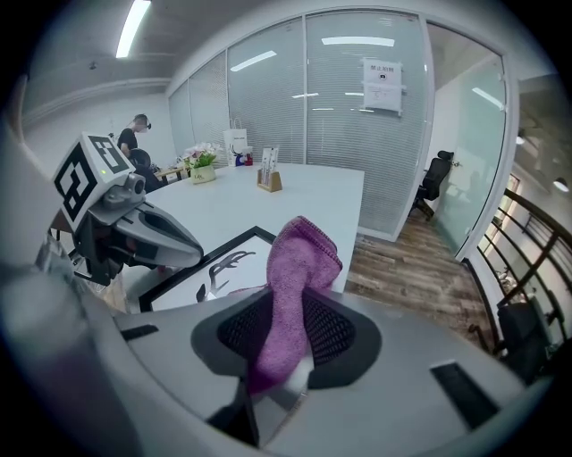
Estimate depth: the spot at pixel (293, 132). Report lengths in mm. Maybe 1270 millimeters.
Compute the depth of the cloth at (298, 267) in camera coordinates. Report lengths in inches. About 4.5 inches.
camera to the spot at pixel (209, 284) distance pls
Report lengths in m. Estimated at 0.138 meters.
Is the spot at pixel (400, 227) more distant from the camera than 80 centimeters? yes
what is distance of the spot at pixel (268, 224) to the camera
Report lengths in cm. Somewhere near 25.7 centimeters.
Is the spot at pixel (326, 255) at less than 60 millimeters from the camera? no
